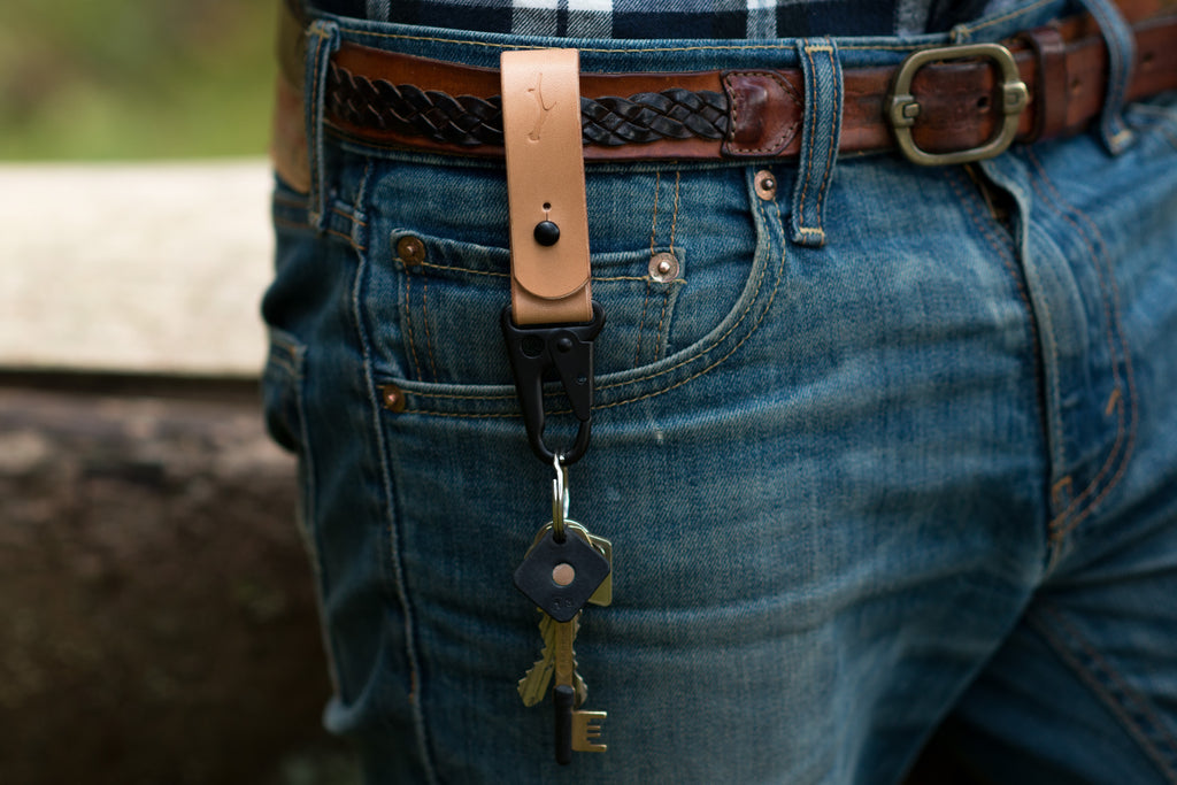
Find the bigger object: the belt loop at (313, 110) or the silver key ring.

The belt loop, by longest dimension.

Looking at the leather keychain, how wide is it?

Just about 2.7 cm.

how wide the black metal clip at (567, 364) is?

Close to 2.8 cm.

Give me the depth of the belt buckle at (913, 108).

The depth is 52.9 cm.

will need to grip the belt buckle at (913, 108), how wide is it

The belt buckle at (913, 108): about 4.6 cm.

The brass key at (567, 701): how wide?

About 2.1 cm across.

